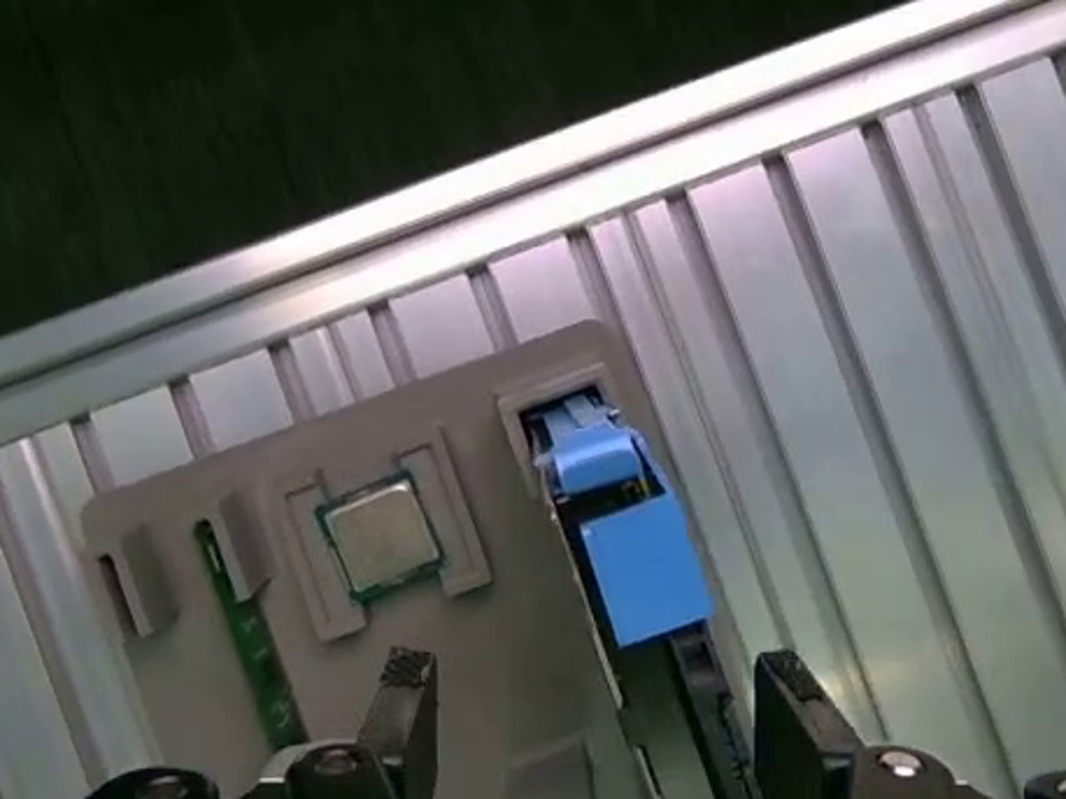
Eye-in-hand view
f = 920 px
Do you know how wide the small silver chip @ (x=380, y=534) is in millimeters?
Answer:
34 millimetres
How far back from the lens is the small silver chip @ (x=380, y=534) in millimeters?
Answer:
321 millimetres
